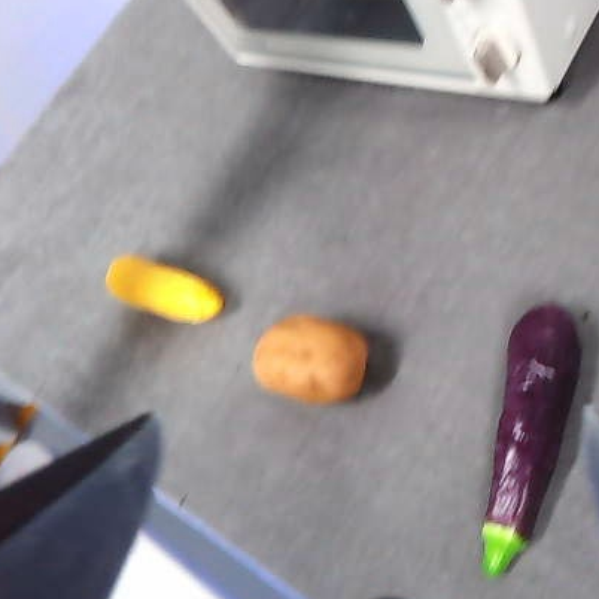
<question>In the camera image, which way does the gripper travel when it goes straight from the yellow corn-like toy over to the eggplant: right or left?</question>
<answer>Right</answer>
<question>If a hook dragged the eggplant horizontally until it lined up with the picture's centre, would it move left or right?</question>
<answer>Left</answer>
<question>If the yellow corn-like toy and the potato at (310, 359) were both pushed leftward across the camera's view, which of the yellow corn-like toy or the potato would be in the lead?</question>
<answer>The yellow corn-like toy</answer>
